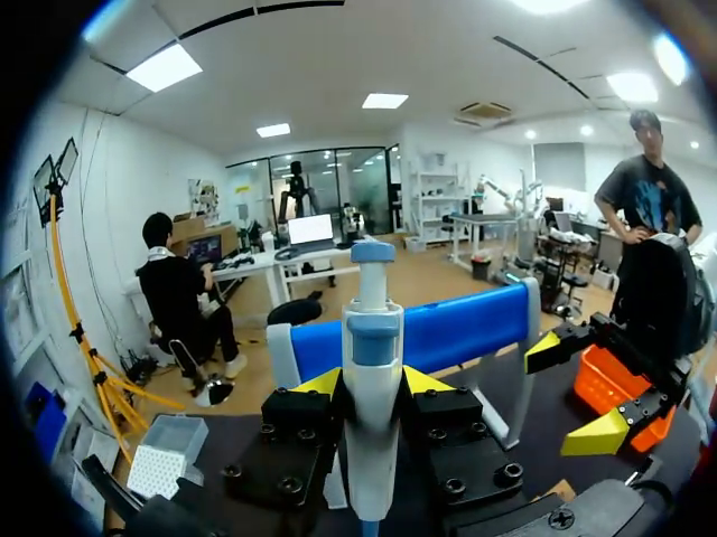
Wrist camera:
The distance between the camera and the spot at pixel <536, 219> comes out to eight feet.
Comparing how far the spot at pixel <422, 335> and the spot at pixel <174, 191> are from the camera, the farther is the spot at pixel <174, 191>.
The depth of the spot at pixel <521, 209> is eight feet.
